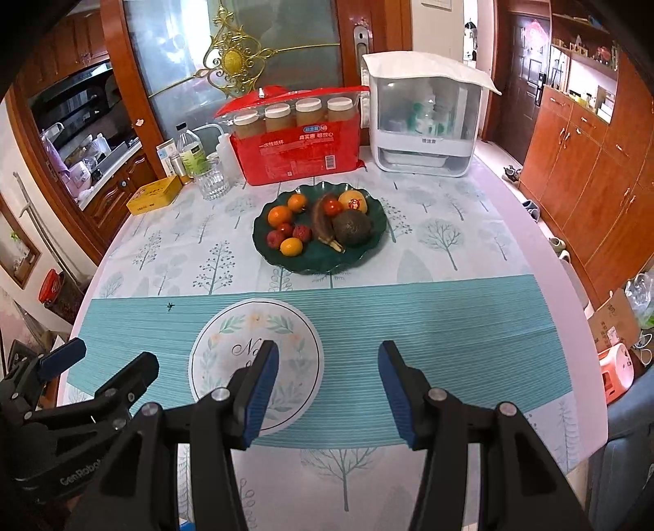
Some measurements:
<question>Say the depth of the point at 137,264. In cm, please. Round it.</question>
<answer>About 47 centimetres.</answer>
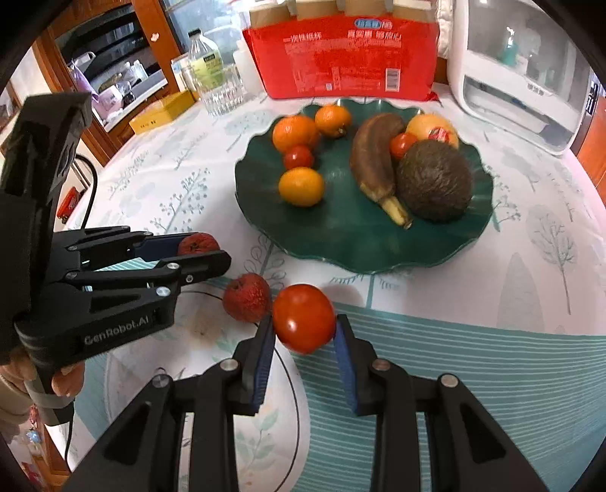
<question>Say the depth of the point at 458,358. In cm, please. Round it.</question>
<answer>About 12 centimetres.</answer>
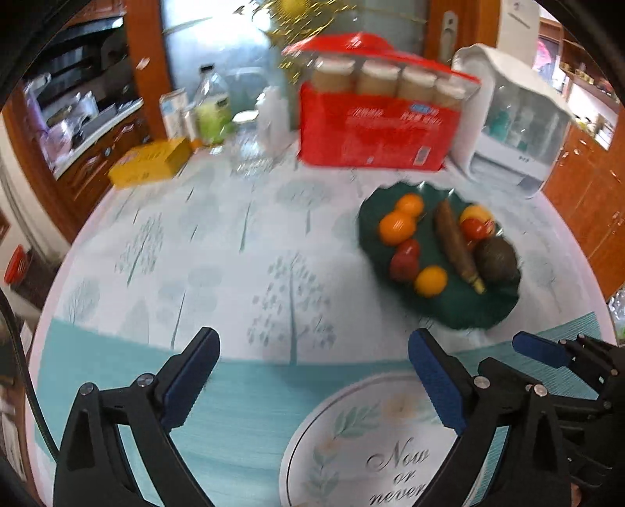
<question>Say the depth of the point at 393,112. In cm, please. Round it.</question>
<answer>About 29 centimetres.</answer>
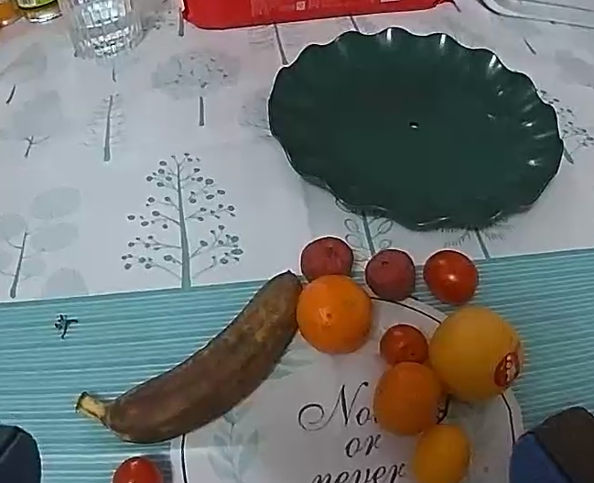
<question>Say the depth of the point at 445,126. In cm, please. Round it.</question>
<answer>About 45 centimetres.</answer>
